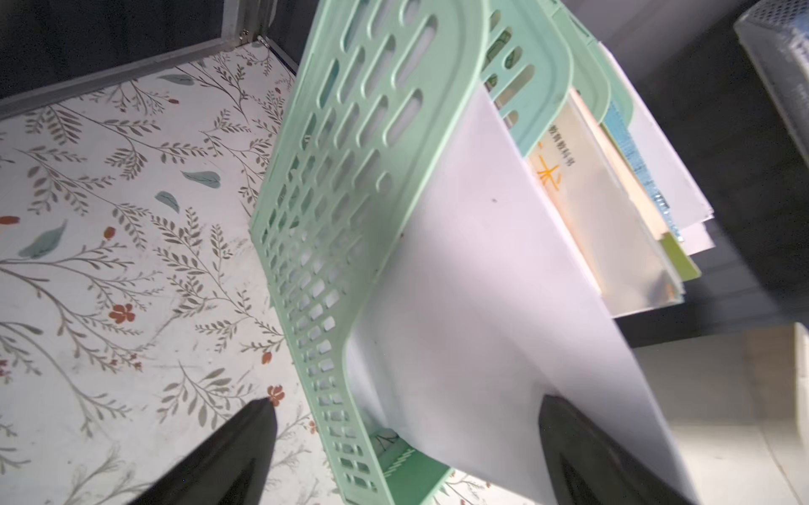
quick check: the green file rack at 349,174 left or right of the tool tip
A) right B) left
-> B
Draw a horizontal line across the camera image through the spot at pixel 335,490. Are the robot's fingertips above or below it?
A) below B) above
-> B
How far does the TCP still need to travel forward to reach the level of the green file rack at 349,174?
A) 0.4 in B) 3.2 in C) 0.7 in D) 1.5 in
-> B
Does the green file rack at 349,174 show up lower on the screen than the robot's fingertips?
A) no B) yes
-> A
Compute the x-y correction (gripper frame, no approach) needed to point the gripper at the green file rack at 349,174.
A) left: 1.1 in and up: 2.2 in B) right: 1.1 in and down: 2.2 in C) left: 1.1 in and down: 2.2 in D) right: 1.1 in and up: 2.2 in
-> A
